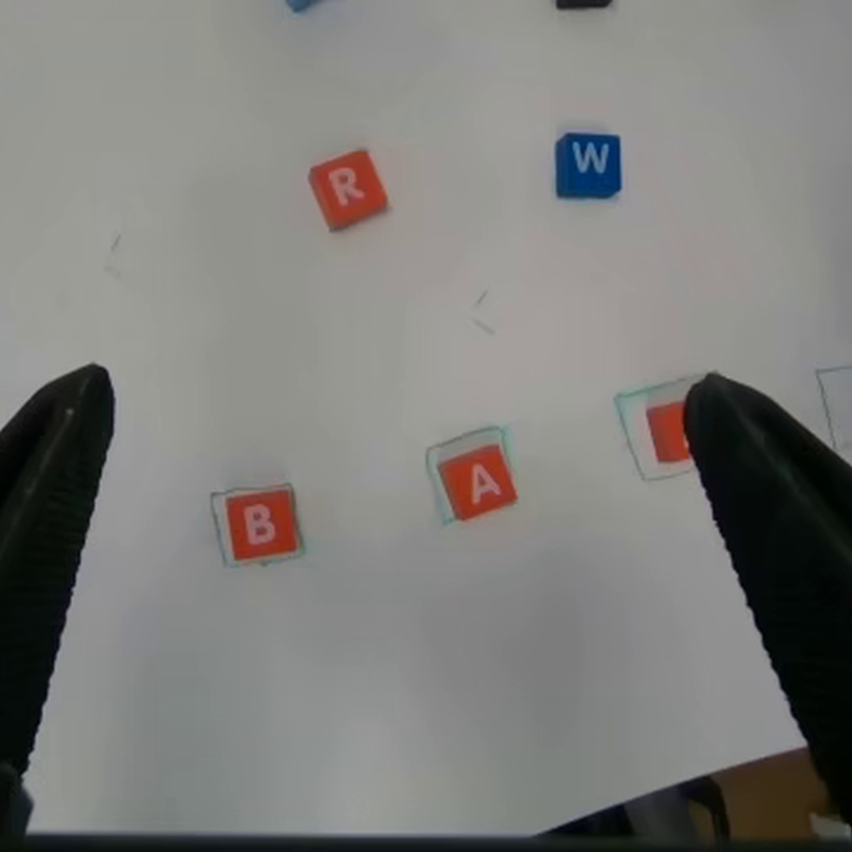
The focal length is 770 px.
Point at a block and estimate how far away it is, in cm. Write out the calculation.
Location: (344, 178)
Opposite edges: (337, 160), (361, 221)
Span in pixels = √((361 − 337)² + (221 − 160)²) = 66 px
Actual span ≈ 3.2 cm
Depth = focal length × actual span / span in pixels = 770 × 3.2 / 66 = 37.3 cm
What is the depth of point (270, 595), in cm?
37.4
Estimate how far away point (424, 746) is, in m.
0.381
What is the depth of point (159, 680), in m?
0.364
